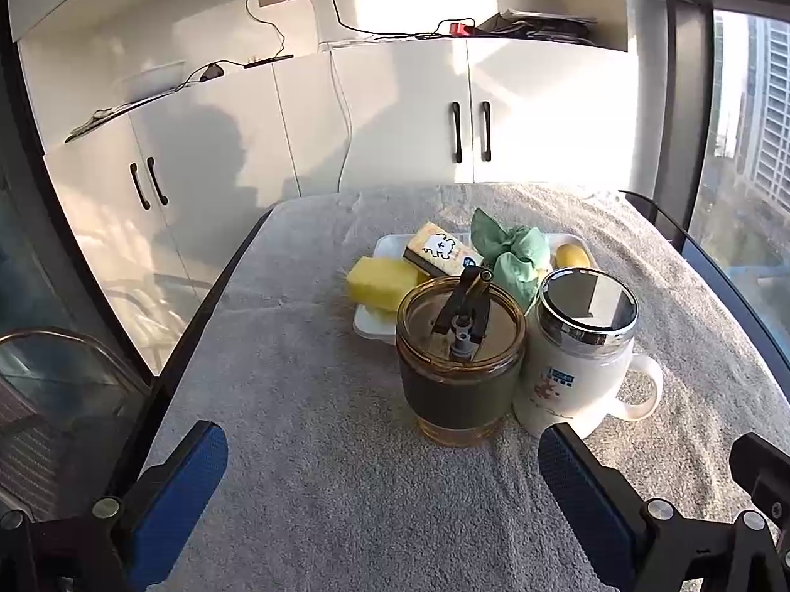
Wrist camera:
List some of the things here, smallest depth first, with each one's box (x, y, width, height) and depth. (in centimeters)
1. white mug: [513, 268, 150, 170], 21.9 cm
2. amber glass cup: [396, 277, 130, 170], 24.5 cm
3. green cloth: [471, 208, 80, 103], 38.1 cm
4. yellow sponge: [346, 257, 77, 55], 38.6 cm
5. white tray: [353, 232, 244, 113], 38.7 cm
6. yellow ball: [553, 243, 38, 26], 40.6 cm
7. white cabinet: [467, 38, 171, 152], 66.1 cm
8. white cabinet: [274, 40, 199, 155], 70.0 cm
9. white bowl: [116, 60, 70, 43], 71.3 cm
10. white cabinet: [130, 66, 169, 230], 75.8 cm
11. white cabinet: [45, 117, 154, 257], 80.6 cm

